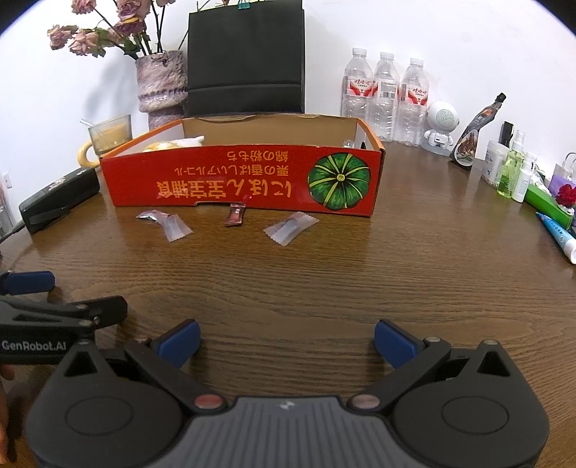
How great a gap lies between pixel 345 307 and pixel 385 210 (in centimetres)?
15.5

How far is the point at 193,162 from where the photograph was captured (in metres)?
0.25

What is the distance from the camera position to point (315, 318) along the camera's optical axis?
0.17 m

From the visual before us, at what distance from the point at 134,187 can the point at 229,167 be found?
0.13 meters

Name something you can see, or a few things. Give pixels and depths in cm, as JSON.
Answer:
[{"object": "dark brown candy", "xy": [234, 215], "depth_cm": 25.9}]

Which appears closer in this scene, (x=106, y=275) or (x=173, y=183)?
(x=106, y=275)

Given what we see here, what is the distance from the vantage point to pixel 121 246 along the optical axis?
228 mm

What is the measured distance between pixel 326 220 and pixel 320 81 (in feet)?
1.58

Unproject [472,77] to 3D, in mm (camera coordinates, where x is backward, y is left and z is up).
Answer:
(-434, -464, 457)

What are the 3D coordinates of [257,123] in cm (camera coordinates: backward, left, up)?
(-41.9, 5.3, 23.5)

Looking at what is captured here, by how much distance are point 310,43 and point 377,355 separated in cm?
65.4

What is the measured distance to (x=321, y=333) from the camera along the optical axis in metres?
0.16

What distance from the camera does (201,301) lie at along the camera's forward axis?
0.18 m

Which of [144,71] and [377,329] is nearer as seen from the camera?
[377,329]

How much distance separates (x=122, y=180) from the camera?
0.27 m

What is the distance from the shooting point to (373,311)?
16.9cm

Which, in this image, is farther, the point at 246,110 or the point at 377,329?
the point at 246,110

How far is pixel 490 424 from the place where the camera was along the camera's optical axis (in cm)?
3.8
